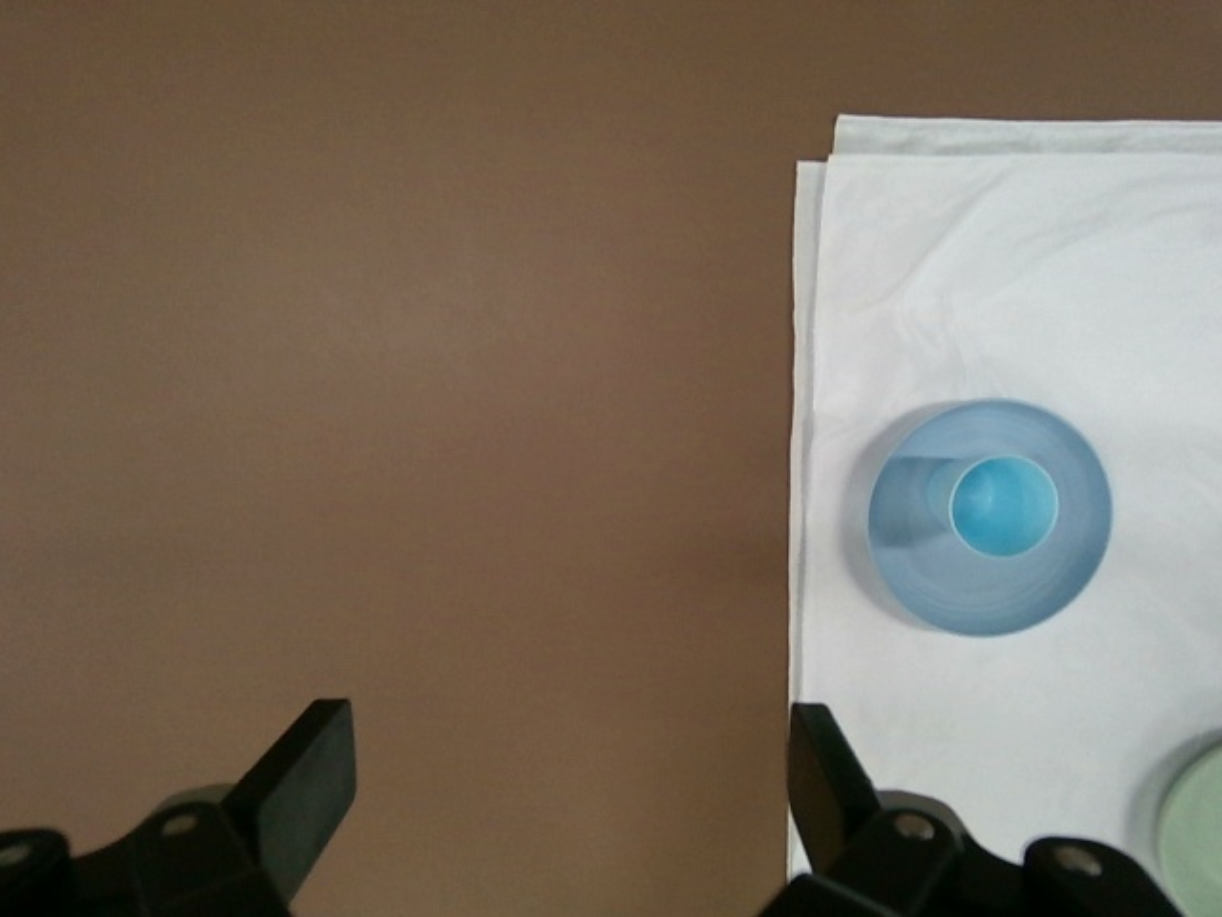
(1) Measure the width of the blue plate at column 917, row 562 from the image. [centimeters] Answer in JSON.
Solution: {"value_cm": 21.0}
(2) Give me the direct distance from the blue plate at column 917, row 562 to the blue cup at column 1007, row 505. [centimeters] Answer in JSON.
Solution: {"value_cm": 8.4}
